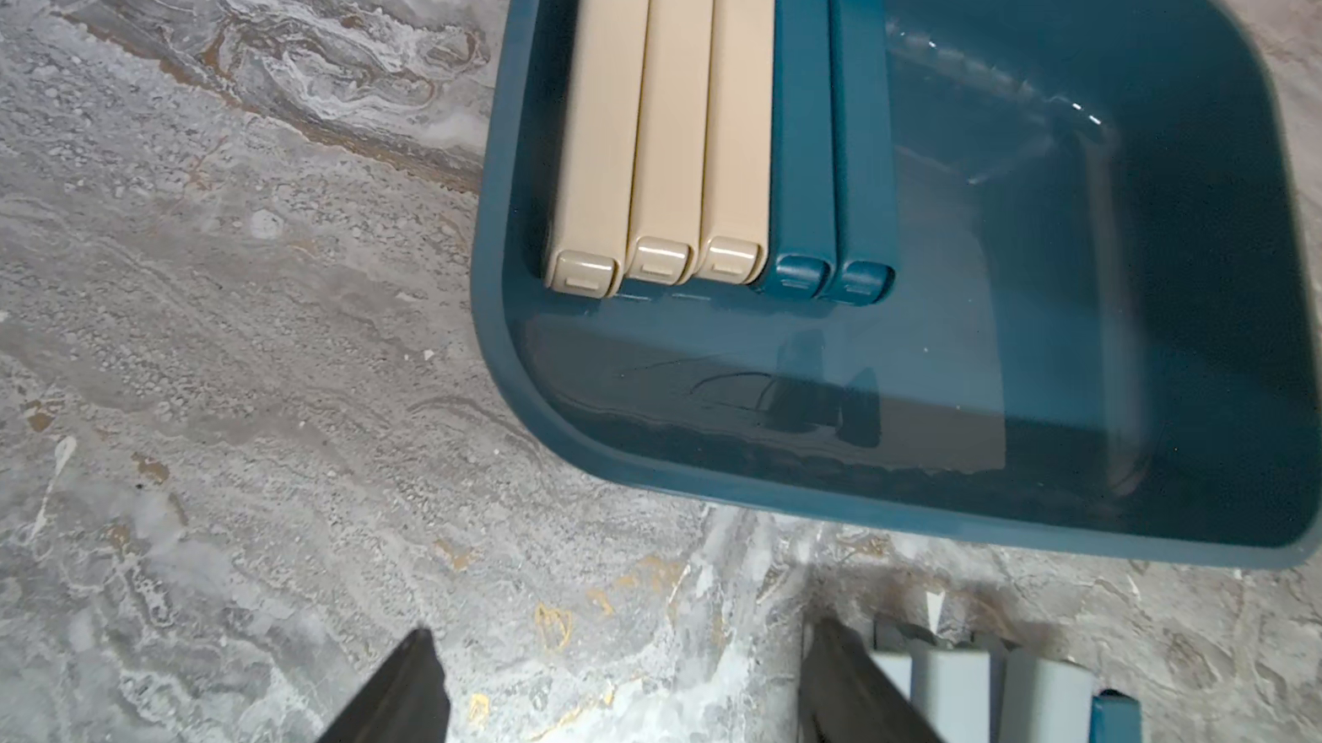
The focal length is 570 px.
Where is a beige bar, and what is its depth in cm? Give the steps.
Pixel: (585, 250)
Edges: (567, 93), (639, 103)
Size in the image = sqrt((639 - 567)^2 + (103 - 93)^2) = 73 px
Physical size: about 2.6 cm
Depth = focal length * physical size / size in the image = 570 * 2.6 / 73 = 20.3 cm
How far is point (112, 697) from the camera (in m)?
0.163
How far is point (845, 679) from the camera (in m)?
0.079
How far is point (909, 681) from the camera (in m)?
0.199
